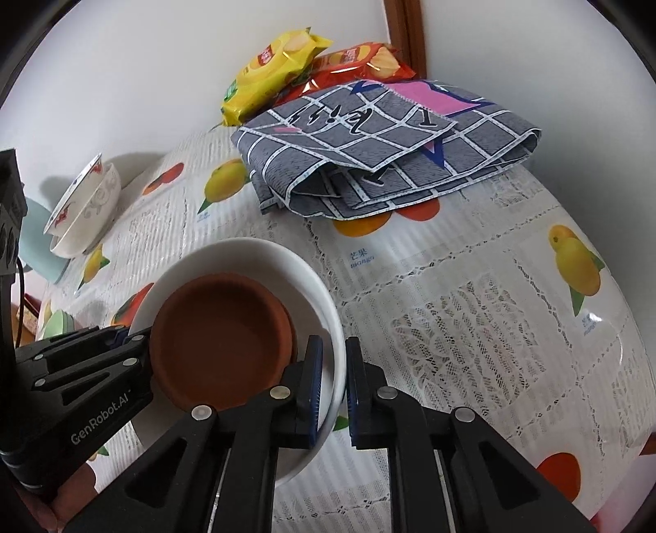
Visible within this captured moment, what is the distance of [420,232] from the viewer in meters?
0.167

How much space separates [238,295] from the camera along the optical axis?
0.120 meters

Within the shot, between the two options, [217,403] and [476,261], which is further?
[476,261]

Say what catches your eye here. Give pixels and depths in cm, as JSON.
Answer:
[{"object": "white bowl", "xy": [263, 263], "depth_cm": 12.5}, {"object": "fruit-print tablecloth", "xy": [472, 320], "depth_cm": 13.1}]

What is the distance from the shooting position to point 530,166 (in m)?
0.195

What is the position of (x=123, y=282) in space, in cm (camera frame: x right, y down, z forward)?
(-23.6, 0.3, 21.1)

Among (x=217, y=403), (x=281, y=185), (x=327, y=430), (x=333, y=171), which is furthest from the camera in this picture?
(x=333, y=171)

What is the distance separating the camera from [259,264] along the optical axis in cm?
12.6

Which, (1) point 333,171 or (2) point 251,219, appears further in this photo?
(2) point 251,219

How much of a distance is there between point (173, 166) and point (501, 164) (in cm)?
43.8

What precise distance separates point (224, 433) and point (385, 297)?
4.54 inches

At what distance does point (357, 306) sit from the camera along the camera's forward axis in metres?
0.152

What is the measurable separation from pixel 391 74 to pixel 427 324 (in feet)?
0.971

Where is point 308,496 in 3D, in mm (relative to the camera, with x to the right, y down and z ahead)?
(-14, 121, 102)

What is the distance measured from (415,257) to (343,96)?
0.602 feet

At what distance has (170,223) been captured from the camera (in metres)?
0.237

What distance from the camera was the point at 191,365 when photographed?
0.104 meters

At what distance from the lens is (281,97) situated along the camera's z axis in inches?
11.32
